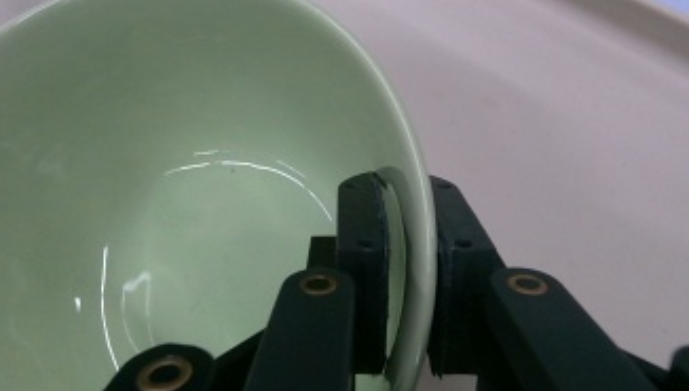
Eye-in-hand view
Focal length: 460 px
how far away is the surface at column 330, row 303 from the camera in this shot The surface at column 330, row 303 lies at roughly 6 cm from the camera.
Depth reading at the surface at column 366, row 358? From where the picture was taken, the surface at column 366, row 358 is about 7 cm away.
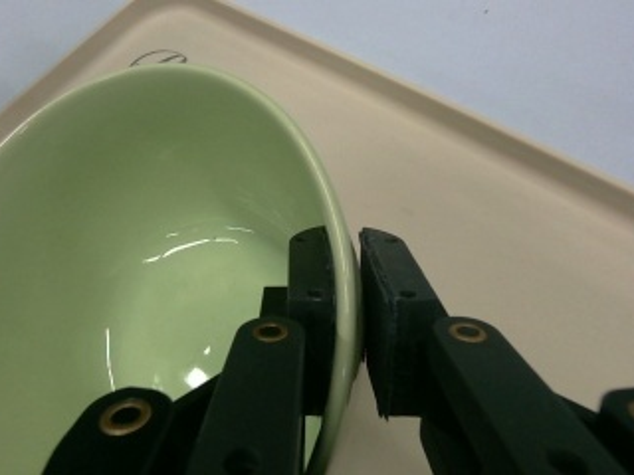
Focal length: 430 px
how far away is the surface at column 573, row 192 from the camera in this shot The surface at column 573, row 192 lies at roughly 17 cm from the camera.
Depth reading at the surface at column 8, row 309? From where the picture was taken, the surface at column 8, row 309 is about 13 cm away.
